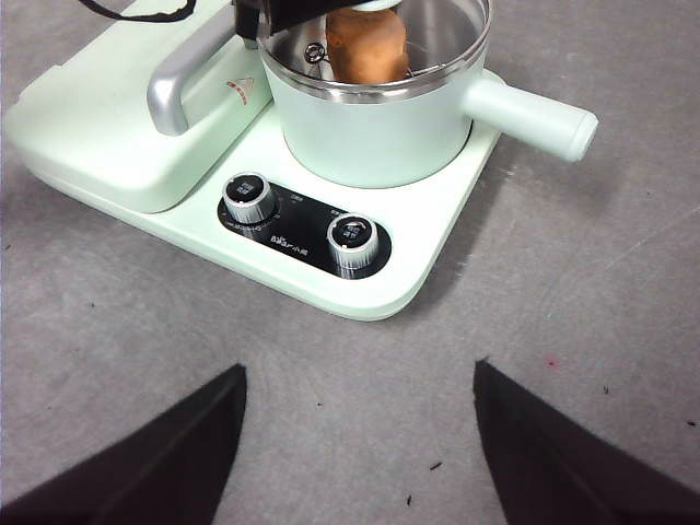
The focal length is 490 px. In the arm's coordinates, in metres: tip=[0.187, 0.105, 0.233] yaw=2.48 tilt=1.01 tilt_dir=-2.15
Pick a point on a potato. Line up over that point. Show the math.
Potato: at (368, 43)
Spot straight below the gripper: below the picture
Offset right in the picture: about -0.004 m
Offset up in the picture: about 0.257 m
Picture right, in the arm's axes = (cos(yaw), sin(yaw)) = (cos(2.48), sin(2.48)) = (-0.789, 0.614)
Picture up, in the arm's axes = (-sin(yaw), cos(yaw)) = (-0.614, -0.789)
Move = offset right * picture right + offset up * picture up = -0.004 * (-0.789, 0.614) + 0.257 * (-0.614, -0.789) = (-0.155, -0.205) m
Target = tip + move = (0.187, 0.105) + (-0.155, -0.205) = (0.032, -0.100) m
Length of the move = sqrt((-0.155)^2 + (-0.205)^2) = 0.257 m
Lined up already (within 0.02 m)? 0.257 >= 0.02, so no
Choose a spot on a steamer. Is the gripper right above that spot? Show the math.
Steamer: at (376, 132)
Spot straight below the gripper: below the picture
Offset right in the picture: about -0.001 m
Offset up in the picture: about 0.207 m
Picture right, in the arm's axes = (cos(yaw), sin(yaw)) = (cos(2.48), sin(2.48)) = (-0.789, 0.614)
Picture up, in the arm's axes = (-sin(yaw), cos(yaw)) = (-0.614, -0.789)
Move = offset right * picture right + offset up * picture up = -0.001 * (-0.789, 0.614) + 0.207 * (-0.614, -0.789) = (-0.126, -0.164) m
Target = tip + move = (0.187, 0.105) + (-0.126, -0.164) = (0.061, -0.059) m
Length of the move = sqrt((-0.126)^2 + (-0.164)^2) = 0.207 m
Lined up (within 0.02 m)? 0.207 >= 0.02, so no
